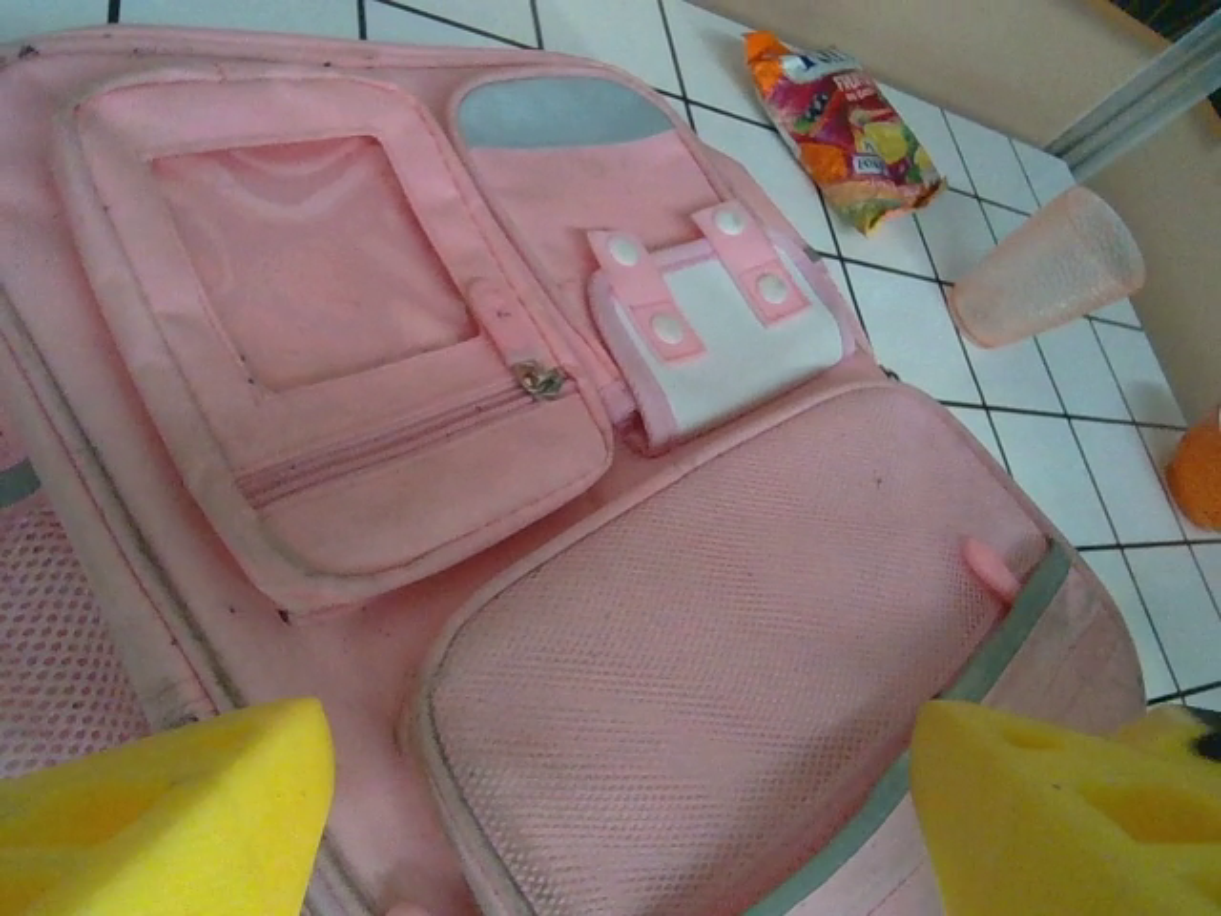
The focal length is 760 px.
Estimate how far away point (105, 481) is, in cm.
16.5
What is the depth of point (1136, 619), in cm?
49.6
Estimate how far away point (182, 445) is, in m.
0.169
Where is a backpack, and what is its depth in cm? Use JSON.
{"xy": [447, 409], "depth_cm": 20.5}
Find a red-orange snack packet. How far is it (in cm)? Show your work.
Pixel: (846, 134)
Endpoints: (785, 44), (901, 212)
Size in pixels = √((901 - 785)² + (212 - 44)²) = 204 px
Real size ≈ 13.6 cm
Distance from the camera = focal length × real size / size in pixels = 760 × 13.6 / 204 = 50.7 cm
